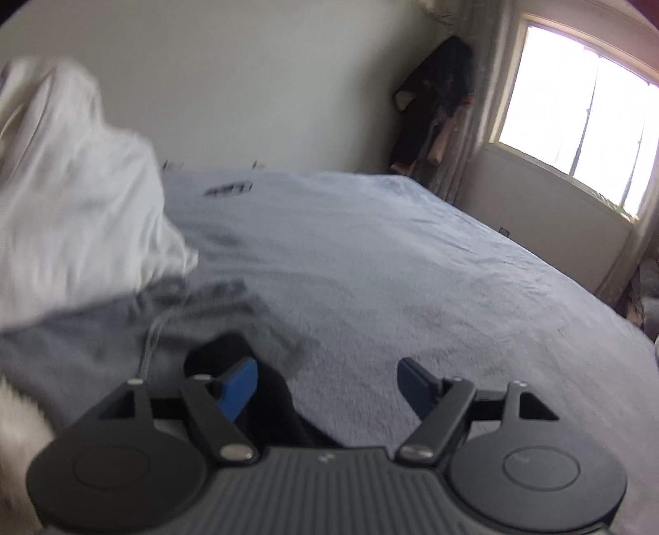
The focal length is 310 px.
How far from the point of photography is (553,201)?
1.70 metres

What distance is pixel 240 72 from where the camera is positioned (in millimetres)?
1149

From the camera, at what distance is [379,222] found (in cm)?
75.1

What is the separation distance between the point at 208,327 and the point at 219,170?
618mm

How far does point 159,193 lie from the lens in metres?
0.35

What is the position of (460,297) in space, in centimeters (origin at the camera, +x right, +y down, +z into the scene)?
(23.7, 1.3, 51.0)

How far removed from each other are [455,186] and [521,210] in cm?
53.6

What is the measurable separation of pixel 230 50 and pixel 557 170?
2.23 metres

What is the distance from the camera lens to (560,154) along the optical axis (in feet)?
5.36

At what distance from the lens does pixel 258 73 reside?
121.1 centimetres

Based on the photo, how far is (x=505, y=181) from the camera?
1906 millimetres

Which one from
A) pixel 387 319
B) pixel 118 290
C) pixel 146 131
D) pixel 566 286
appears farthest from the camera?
pixel 146 131

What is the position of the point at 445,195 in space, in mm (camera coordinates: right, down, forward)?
(882, -702, 2083)

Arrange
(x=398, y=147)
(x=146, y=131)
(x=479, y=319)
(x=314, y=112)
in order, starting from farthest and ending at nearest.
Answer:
(x=398, y=147), (x=314, y=112), (x=146, y=131), (x=479, y=319)

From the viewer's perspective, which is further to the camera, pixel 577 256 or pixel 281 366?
pixel 577 256

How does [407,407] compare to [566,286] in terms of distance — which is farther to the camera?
[566,286]

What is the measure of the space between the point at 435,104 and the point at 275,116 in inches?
45.47

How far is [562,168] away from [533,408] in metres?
2.50

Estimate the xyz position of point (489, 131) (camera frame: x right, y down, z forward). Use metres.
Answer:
(1.233, -1.210, 1.869)

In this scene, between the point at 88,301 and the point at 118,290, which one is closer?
the point at 88,301

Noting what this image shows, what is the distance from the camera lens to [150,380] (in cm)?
20.4

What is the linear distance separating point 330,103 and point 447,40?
1.13 meters

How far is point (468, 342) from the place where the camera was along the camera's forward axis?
39.1 cm
